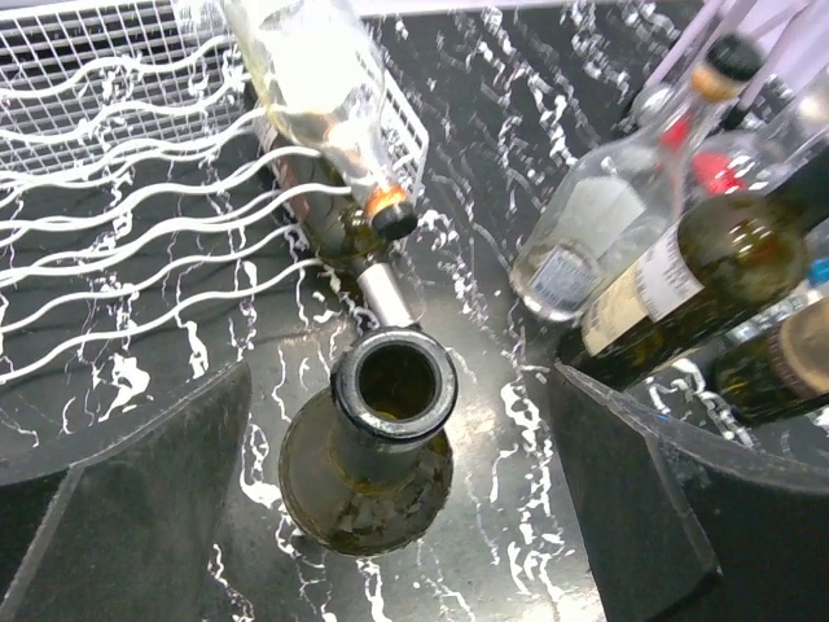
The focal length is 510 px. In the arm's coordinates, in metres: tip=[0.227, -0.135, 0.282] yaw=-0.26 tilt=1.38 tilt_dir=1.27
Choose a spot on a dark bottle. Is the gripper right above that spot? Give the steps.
Dark bottle: at (735, 253)
Spot straight below the gripper: (398, 377)
Offset right in the picture: about 0.198 m
Offset up in the picture: about 0.108 m
Picture right, in the arm's axes = (cos(yaw), sin(yaw)) = (cos(-0.26), sin(-0.26)) = (0.966, -0.257)
Picture up, in the arm's axes = (-sin(yaw), cos(yaw)) = (0.257, 0.966)
Move = offset right * picture right + offset up * picture up = 0.198 * (0.966, -0.257) + 0.108 * (0.257, 0.966) = (0.219, 0.053) m
Goal = tip + move = (0.227, -0.135) + (0.219, 0.053) = (0.446, -0.082) m
Distance to move = sqrt(0.219^2 + 0.053^2) = 0.225 m
Lined up (within 0.02 m)? 0.225 >= 0.02, so no
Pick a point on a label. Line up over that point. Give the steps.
Label: at (567, 277)
Spot straight below the gripper: (398, 377)
Offset right in the picture: about 0.169 m
Offset up in the picture: about 0.170 m
Picture right, in the arm's axes = (cos(yaw), sin(yaw)) = (cos(-0.26), sin(-0.26)) = (0.966, -0.257)
Picture up, in the arm's axes = (-sin(yaw), cos(yaw)) = (0.257, 0.966)
Move = offset right * picture right + offset up * picture up = 0.169 * (0.966, -0.257) + 0.170 * (0.257, 0.966) = (0.207, 0.121) m
Goal = tip + move = (0.227, -0.135) + (0.207, 0.121) = (0.434, -0.014) m
Distance to move = sqrt(0.207^2 + 0.121^2) = 0.240 m
Lined up to begin with (within 0.02 m)? 0.240 >= 0.02, so no
